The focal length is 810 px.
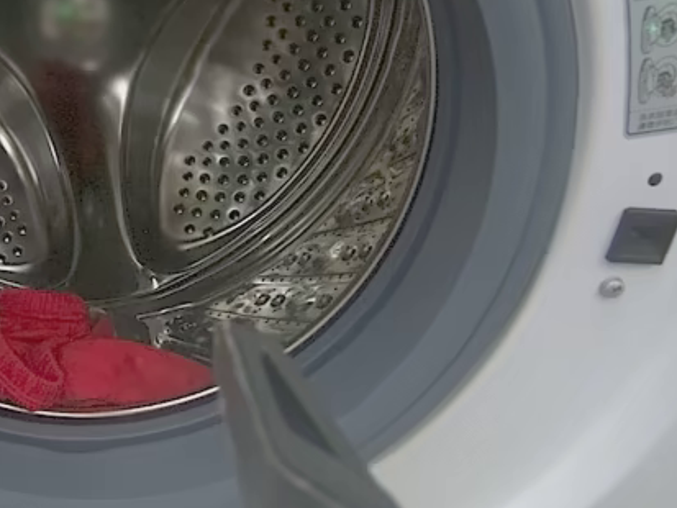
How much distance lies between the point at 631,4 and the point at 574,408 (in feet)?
0.56

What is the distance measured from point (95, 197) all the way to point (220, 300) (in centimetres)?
14.2

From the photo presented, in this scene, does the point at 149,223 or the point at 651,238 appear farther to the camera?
the point at 149,223

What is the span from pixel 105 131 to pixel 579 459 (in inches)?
17.16

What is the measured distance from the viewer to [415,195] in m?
0.39

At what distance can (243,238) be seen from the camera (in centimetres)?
73.5

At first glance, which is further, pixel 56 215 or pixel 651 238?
pixel 56 215

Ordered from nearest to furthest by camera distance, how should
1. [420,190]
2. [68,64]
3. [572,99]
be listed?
1. [572,99]
2. [420,190]
3. [68,64]

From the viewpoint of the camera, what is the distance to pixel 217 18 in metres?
0.66

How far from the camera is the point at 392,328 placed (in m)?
0.38

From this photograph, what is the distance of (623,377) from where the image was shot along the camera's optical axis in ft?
1.27

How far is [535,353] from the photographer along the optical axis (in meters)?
0.38

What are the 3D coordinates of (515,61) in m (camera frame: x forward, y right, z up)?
(0.311, 0.057, 0.065)

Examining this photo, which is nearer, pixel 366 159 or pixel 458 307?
pixel 458 307

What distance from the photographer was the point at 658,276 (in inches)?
14.60

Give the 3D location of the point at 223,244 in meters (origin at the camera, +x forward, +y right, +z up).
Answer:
(0.736, -0.101, 0.008)

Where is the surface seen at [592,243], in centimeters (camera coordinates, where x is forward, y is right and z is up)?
(35.7, 9.3, 0.3)

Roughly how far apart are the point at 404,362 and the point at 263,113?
1.286 feet

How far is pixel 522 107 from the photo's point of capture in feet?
1.05

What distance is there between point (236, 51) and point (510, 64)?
40.3cm

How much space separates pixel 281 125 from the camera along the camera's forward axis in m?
0.71

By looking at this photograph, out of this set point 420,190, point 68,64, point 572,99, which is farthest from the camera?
point 68,64

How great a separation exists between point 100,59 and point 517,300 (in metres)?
0.41
